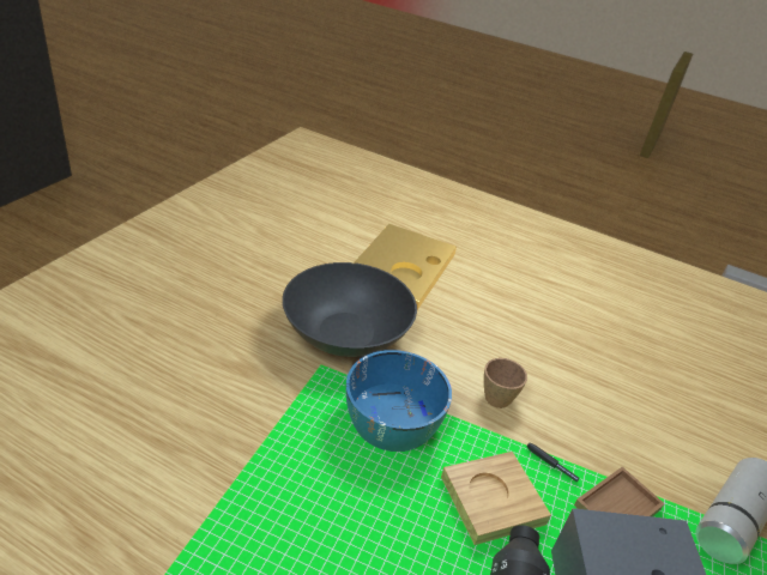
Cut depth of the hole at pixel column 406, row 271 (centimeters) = 1.1
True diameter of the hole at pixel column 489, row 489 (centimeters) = 4.4
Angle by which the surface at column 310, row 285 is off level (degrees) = 58
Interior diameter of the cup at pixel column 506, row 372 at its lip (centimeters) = 5.1
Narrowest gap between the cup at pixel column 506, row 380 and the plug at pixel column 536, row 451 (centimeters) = 6.0
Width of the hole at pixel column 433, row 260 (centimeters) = 2.5
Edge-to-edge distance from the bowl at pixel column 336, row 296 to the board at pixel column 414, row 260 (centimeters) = 2.7
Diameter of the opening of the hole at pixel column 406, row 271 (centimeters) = 5.1
